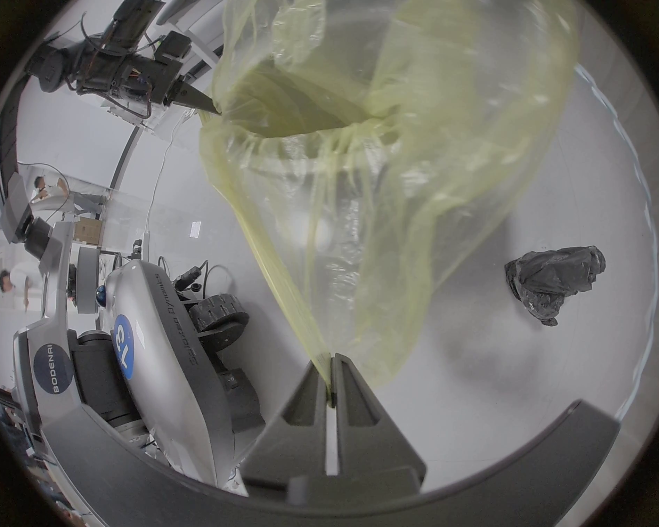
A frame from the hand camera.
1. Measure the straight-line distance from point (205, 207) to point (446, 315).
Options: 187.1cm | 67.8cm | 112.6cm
67.8cm
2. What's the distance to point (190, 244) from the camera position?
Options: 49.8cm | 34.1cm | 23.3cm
49.8cm
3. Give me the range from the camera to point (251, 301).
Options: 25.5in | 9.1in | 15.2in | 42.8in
15.2in
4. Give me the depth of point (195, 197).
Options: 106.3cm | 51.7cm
51.7cm
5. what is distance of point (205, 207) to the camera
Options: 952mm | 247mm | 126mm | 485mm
485mm
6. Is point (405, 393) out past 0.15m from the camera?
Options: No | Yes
Yes
